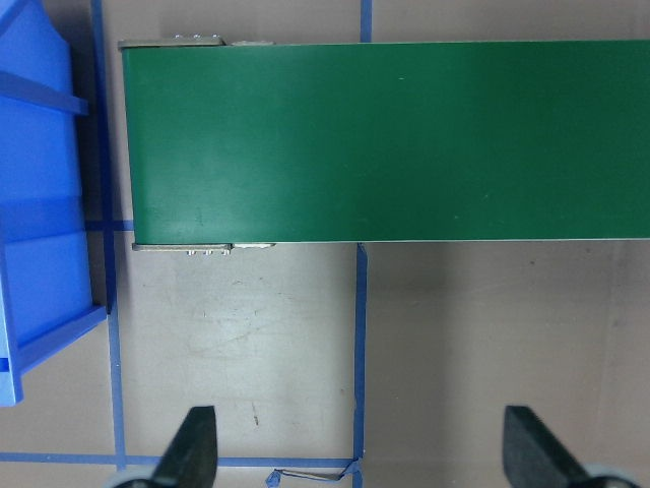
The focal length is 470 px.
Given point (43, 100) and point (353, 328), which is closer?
point (43, 100)

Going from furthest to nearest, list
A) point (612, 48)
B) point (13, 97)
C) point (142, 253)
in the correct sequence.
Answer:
point (142, 253), point (612, 48), point (13, 97)

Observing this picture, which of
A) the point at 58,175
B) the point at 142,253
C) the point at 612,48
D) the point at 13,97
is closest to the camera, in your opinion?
the point at 13,97

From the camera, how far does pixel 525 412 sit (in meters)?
0.138

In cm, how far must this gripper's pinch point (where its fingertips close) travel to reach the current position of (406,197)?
23.7

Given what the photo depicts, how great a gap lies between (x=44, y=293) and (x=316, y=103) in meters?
0.263

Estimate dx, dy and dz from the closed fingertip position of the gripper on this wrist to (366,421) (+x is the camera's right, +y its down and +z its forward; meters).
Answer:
(0.026, 0.118, 0.310)

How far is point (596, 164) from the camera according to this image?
36.8 centimetres

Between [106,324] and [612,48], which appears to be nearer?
[612,48]

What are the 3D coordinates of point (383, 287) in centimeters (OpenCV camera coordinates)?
(5.3, 4.0, 45.2)

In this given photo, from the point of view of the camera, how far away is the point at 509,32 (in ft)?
1.371

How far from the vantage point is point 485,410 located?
1.535ft

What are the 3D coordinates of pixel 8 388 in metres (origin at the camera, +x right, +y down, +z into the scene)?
(-0.218, 0.098, 0.320)

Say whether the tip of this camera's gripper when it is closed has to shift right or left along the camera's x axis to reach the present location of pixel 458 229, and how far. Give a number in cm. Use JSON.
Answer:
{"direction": "right", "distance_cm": 9.1}

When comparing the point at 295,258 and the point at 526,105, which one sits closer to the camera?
the point at 526,105

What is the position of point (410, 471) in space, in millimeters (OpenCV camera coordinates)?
(84, 228, 478)

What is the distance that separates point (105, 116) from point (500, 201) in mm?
356

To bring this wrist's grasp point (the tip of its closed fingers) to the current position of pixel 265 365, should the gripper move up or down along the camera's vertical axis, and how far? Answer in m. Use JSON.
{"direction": "down", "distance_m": 0.060}

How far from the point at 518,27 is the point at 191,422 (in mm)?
428

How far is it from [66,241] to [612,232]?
456 mm

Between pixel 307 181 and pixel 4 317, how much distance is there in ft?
0.758

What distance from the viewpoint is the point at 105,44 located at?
0.423 m

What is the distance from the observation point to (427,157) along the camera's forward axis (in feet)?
1.209

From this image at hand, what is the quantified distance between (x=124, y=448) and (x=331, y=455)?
211 millimetres

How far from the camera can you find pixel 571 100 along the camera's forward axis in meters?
0.362

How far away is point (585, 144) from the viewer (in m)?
0.367

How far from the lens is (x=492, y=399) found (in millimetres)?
466
